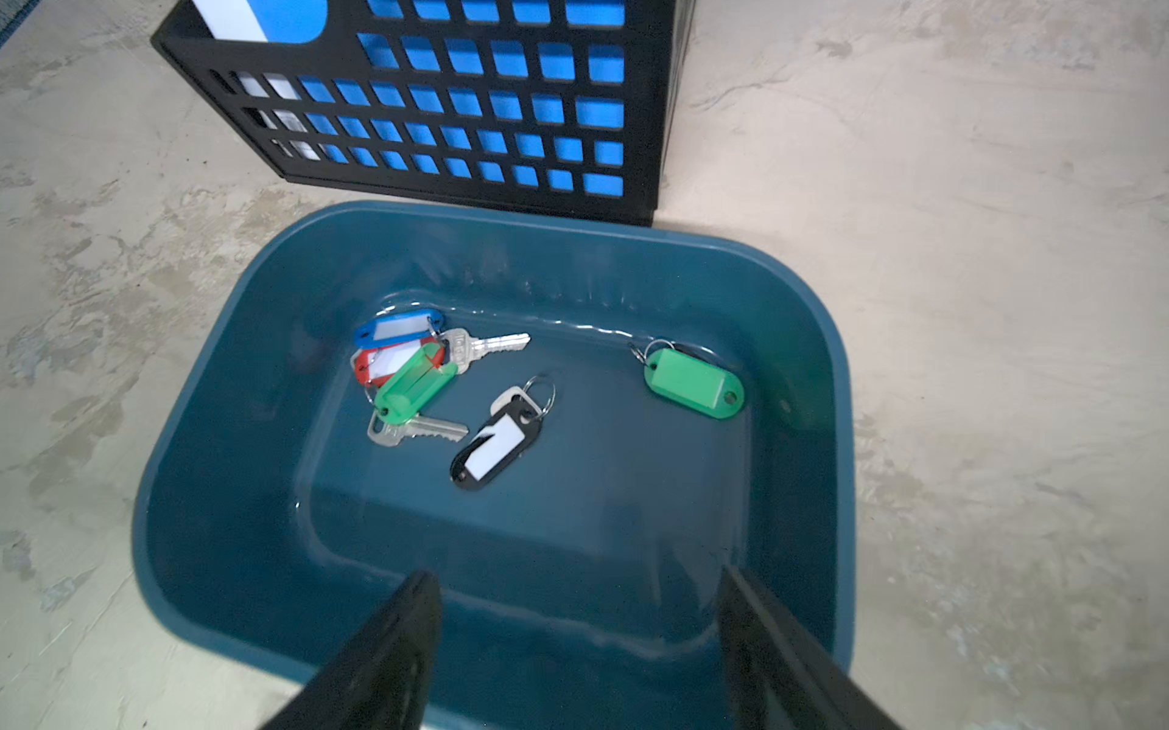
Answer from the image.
### If this photo were turned upside down, would the green tag at (684, 378) show up to the left or right of the key at (420, 427)?
left

### If the picture were rotated 90 degrees clockwise, would the key at (420, 427) appear below or above the green tag at (684, 378)?
above

